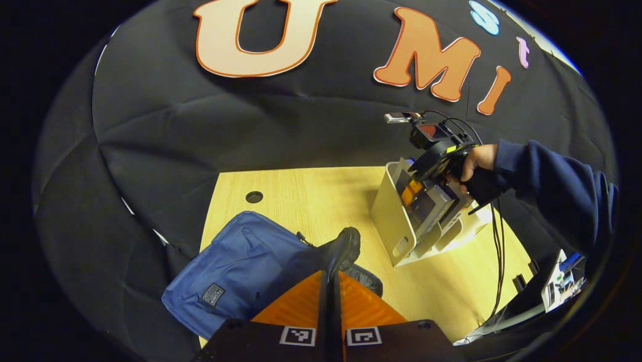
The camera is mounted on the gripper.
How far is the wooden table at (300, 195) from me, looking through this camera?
63.0 cm
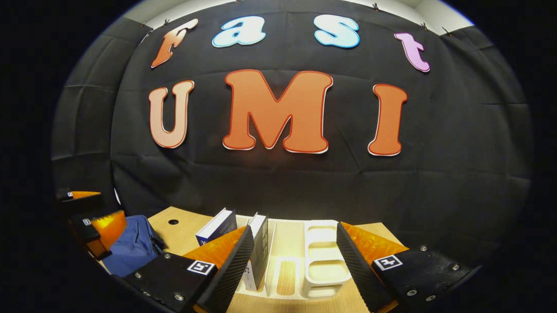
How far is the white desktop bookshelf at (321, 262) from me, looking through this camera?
29.2 cm
